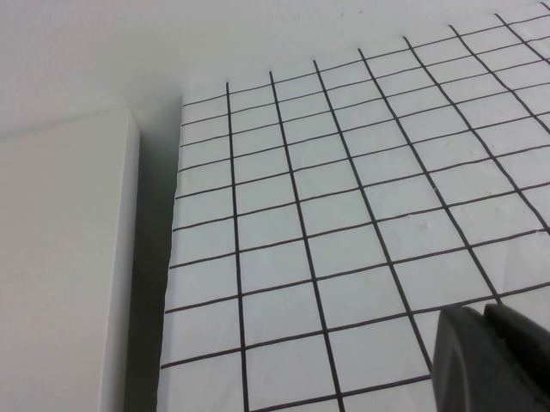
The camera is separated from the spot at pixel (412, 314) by 31.1 centimetres.
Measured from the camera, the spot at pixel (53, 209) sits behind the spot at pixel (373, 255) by 12.5 centimetres.
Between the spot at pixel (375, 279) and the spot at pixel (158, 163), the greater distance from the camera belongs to the spot at pixel (158, 163).
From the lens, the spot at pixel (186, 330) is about 34.2 centimetres away.
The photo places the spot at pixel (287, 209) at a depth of 40.7 centimetres.
